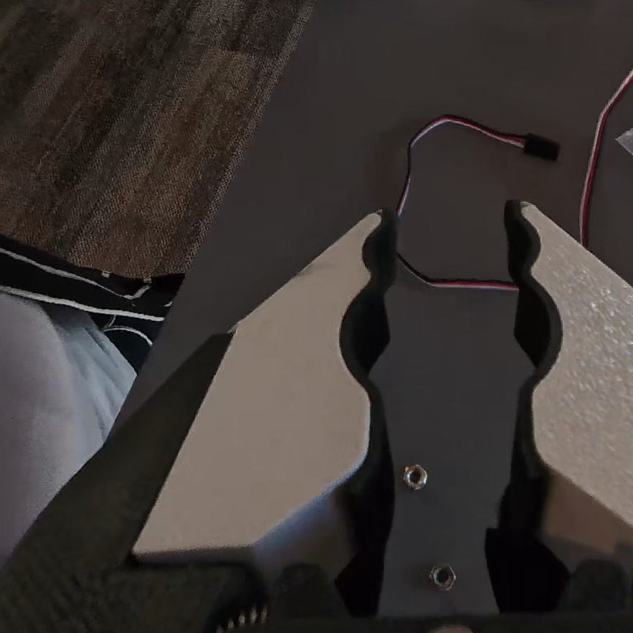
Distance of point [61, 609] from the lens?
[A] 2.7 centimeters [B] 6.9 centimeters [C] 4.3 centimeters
[B]
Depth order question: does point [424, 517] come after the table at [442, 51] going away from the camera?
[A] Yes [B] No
[B]
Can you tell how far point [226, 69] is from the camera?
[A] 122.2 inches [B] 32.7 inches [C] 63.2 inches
[C]
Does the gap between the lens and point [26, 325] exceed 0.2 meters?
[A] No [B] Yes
[B]
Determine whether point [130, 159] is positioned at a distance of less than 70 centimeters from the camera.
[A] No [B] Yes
[A]
